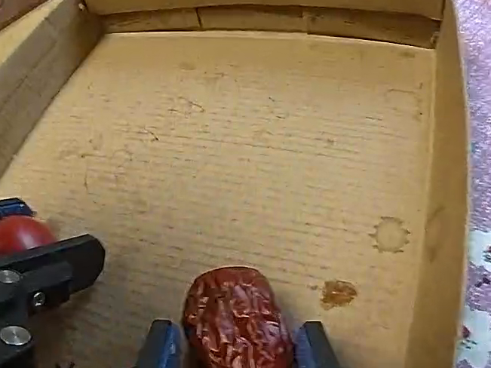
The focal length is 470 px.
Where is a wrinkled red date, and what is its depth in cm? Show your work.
Location: (235, 326)
Edges: (199, 360), (285, 324)
Apparent span = sqrt((285 - 199)^2 + (360 - 324)^2) = 93 px
Physical span ≈ 2.5 cm
Distance = focal length * physical span / apparent span = 470 * 2.5 / 93 = 12.6 cm
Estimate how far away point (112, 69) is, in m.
0.236
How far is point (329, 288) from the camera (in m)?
0.146
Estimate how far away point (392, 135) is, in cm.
17.6
